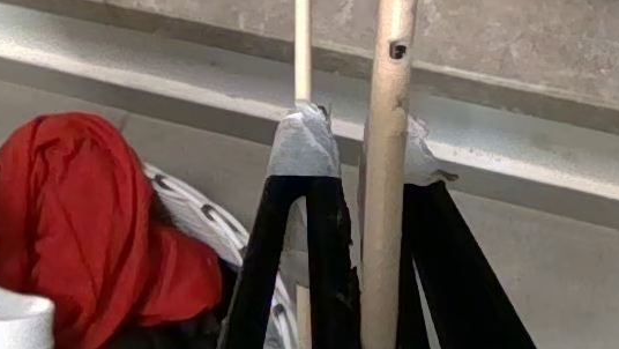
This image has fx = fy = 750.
Q: Find the depth of the spot at (571, 148). [millimeters]
A: 665
Q: Tell me whether the spot at (71, 326) is closer to the camera than the spot at (584, 28). Return a boolean.
A: True
Q: Which of the spot at (560, 8) or the spot at (618, 180) is the shorter distance from the camera?
A: spot at (560, 8)
Q: The spot at (71, 326) from the spot at (584, 28), distance, in millimeters?
A: 403
Q: Camera distance of the spot at (583, 255), in millimeters?
A: 762
Q: How far does the camera sit from the spot at (274, 74), in millimeters?
A: 724
